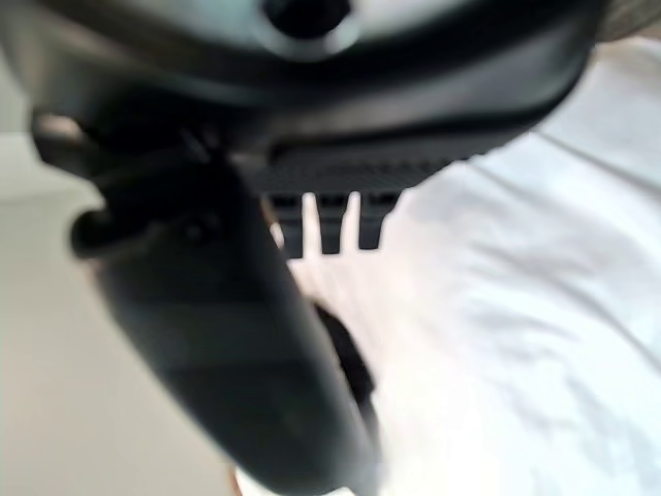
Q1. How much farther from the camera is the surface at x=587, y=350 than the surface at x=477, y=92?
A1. Around 0.208 m, I think.

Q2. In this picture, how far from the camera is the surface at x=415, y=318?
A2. Somewhere near 0.358 m.

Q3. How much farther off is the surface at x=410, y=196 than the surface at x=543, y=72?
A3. My estimate is 0.273 m.

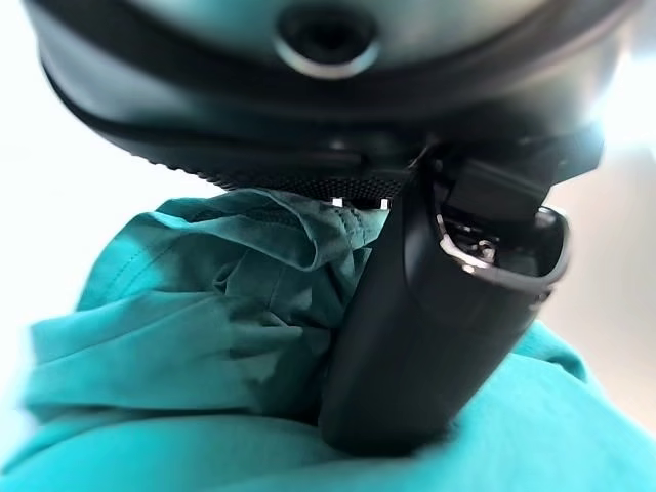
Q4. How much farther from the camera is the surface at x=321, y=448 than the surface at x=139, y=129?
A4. Around 0.027 m, I think.

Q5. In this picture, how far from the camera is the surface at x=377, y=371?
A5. Somewhere near 0.077 m.

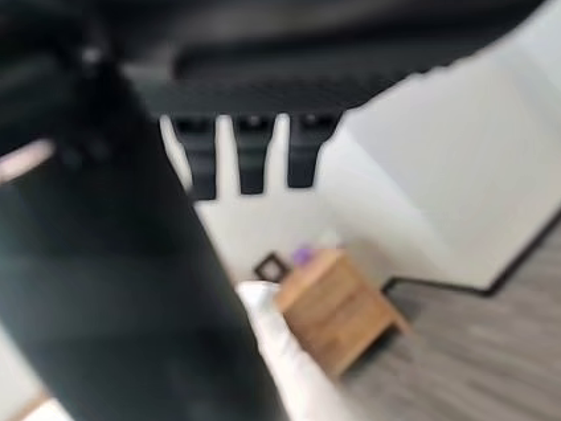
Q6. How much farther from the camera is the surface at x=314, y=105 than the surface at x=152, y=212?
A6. Around 0.032 m, I think.

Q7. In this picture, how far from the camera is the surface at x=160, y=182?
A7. Somewhere near 0.063 m.

